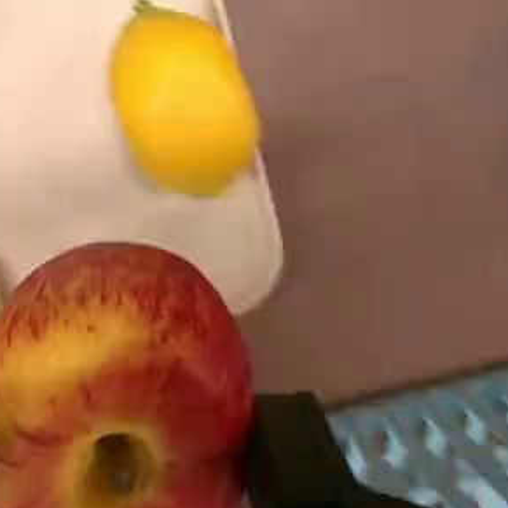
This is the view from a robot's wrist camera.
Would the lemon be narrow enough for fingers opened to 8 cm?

Yes

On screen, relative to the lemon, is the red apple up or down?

down

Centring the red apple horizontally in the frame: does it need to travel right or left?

right

